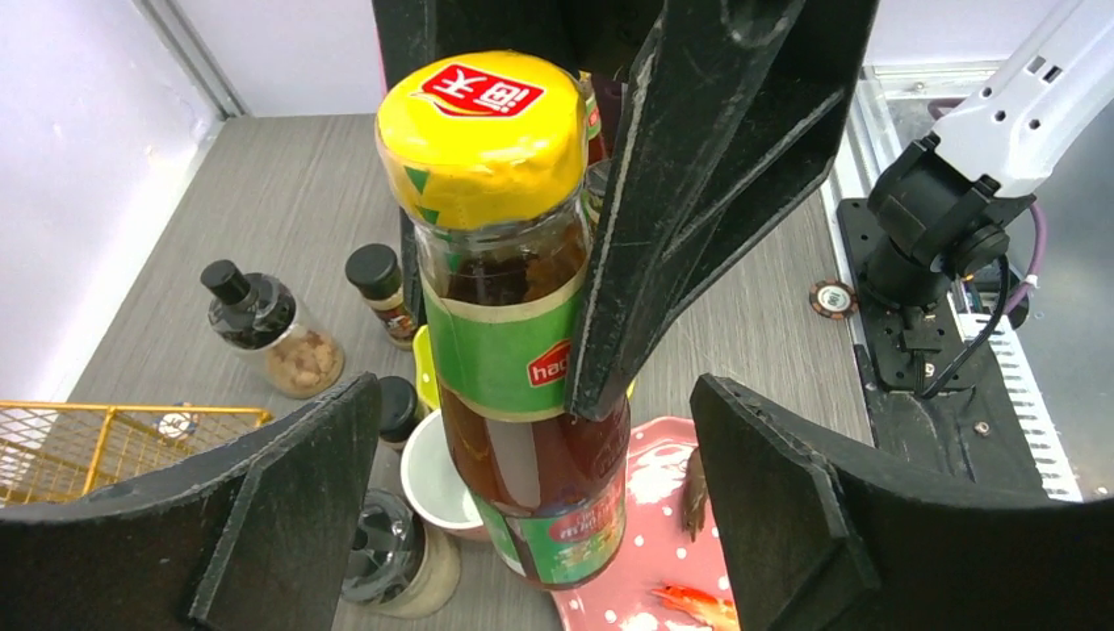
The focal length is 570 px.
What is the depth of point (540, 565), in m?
0.174
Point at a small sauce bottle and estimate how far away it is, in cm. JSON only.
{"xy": [373, 270], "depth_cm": 43.2}
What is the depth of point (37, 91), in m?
0.531
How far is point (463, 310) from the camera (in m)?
0.101
